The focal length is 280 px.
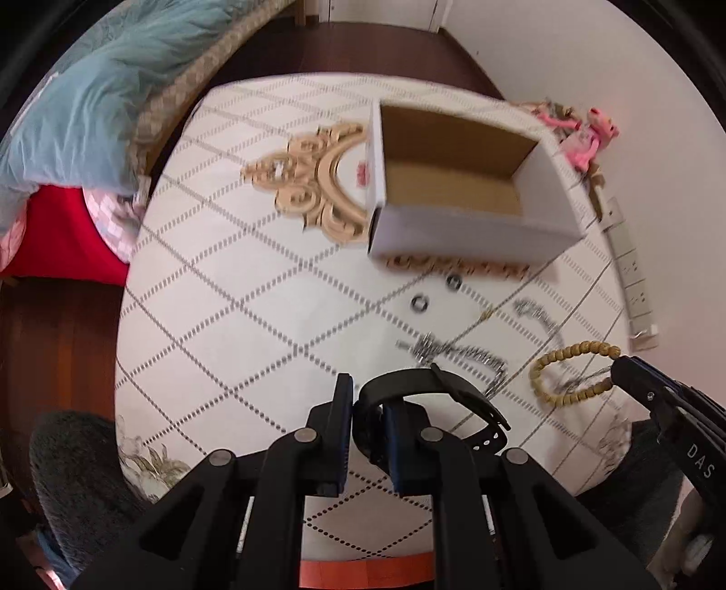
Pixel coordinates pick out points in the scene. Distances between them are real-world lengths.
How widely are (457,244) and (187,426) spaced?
10.26 inches

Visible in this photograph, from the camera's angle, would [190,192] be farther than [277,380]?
Yes

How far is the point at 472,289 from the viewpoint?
8.92 inches

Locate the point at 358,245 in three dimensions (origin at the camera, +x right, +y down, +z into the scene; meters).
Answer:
(-0.006, -0.052, 0.226)

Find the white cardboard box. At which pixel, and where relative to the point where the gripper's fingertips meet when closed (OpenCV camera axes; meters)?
[454,227], offset (0.065, -0.093, 0.058)

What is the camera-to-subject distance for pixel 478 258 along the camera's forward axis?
9.13 inches

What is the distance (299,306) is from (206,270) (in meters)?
0.089

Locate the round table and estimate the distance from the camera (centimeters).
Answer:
(227,282), 20.6 centimeters

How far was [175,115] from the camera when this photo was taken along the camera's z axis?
0.333 meters

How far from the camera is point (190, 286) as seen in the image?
0.201 m

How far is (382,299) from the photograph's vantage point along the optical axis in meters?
0.216

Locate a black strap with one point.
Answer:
[427, 386]

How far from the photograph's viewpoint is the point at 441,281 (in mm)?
225

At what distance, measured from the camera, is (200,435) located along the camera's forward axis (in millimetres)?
171

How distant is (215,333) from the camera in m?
0.194

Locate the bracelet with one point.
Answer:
[572,375]

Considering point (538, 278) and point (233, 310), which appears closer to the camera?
point (233, 310)

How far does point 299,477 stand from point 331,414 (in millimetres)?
28

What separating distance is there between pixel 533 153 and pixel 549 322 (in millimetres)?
177

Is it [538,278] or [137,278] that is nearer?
[137,278]

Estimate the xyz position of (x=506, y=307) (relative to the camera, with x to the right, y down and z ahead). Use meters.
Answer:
(0.126, -0.001, 0.226)
